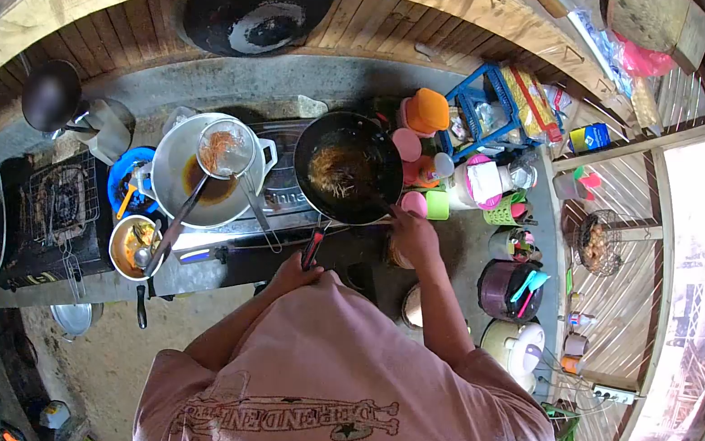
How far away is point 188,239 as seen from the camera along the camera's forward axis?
0.670 meters

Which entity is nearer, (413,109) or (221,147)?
(221,147)

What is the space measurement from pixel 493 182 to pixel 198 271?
1075 mm

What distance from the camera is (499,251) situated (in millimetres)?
1168

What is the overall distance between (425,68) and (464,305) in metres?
0.995

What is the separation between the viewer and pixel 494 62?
2.529 ft

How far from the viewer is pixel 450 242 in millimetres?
1170

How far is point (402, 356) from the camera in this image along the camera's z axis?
0.313 metres

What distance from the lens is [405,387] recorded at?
259mm

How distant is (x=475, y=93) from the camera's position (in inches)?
37.76

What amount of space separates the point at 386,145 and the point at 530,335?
1.004 metres

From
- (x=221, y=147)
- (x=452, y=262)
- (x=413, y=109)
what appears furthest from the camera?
(x=452, y=262)

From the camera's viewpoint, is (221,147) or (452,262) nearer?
(221,147)

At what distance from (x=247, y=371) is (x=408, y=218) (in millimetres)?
419

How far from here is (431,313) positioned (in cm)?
50.1

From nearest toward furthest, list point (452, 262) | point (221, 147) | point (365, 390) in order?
point (365, 390) < point (221, 147) < point (452, 262)

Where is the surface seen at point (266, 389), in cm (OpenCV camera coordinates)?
(-8.6, 17.2, 23.3)

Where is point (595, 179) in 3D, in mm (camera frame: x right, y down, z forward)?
(1079, -188, 861)

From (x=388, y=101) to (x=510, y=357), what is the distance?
119.5 cm

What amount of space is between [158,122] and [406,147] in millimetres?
876

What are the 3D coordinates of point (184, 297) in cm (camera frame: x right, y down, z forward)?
(-92.8, 42.8, 129.2)

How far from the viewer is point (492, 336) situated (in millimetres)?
1100
